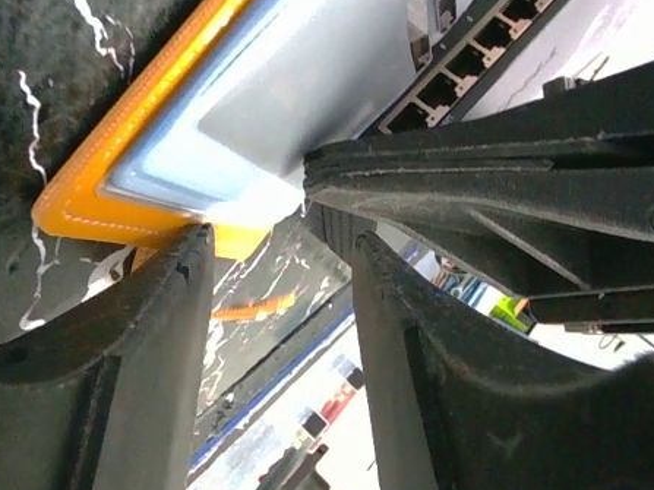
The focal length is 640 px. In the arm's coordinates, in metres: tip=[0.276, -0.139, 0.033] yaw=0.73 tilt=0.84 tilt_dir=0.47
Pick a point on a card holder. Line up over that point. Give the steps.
Card holder: at (265, 84)
Going straight down, the gripper lands at: (238, 200)
Error right in the image: about 0.011 m
Error up in the image: about 0.039 m
Image right, in the arm's axes = (cos(yaw), sin(yaw)) = (cos(0.73), sin(0.73)) = (0.745, 0.667)
Image up, in the arm's axes = (-sin(yaw), cos(yaw)) = (-0.667, 0.745)
Move = error right * image right + error up * image up = 0.011 * (0.745, 0.667) + 0.039 * (-0.667, 0.745) = (-0.018, 0.036) m
Goal = tip + move = (0.276, -0.139) + (-0.018, 0.036) = (0.258, -0.103) m
Distance to move = sqrt((-0.018)^2 + 0.036^2) = 0.040 m
Already lined up (within 0.02 m)? 0.040 >= 0.02, so no
